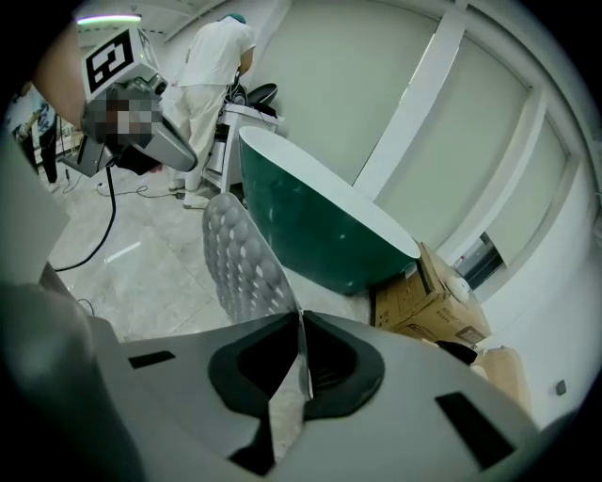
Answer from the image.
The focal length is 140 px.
Q1. What depth would a depth sensor at the camera report for point (422, 273), in cm?
A1. 59.2 cm.

Q2. which is nearer, point (289, 123) or point (382, 217)
A2. Point (382, 217).

Q3. What's the camera's distance to point (386, 194), in cm?
A3. 103.3 cm.

